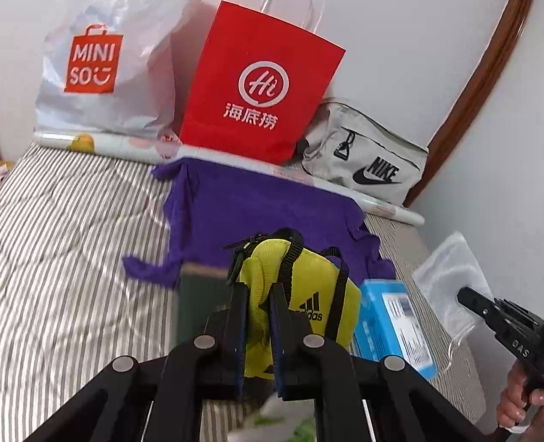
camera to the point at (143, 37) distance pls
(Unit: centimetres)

26.0 centimetres.

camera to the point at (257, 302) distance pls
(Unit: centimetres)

11.5 centimetres.

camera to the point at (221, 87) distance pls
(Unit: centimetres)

39.2 centimetres.

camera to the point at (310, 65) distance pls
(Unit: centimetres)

38.8 centimetres.

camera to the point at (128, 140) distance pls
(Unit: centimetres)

34.9 centimetres.

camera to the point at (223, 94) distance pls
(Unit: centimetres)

40.1 centimetres.

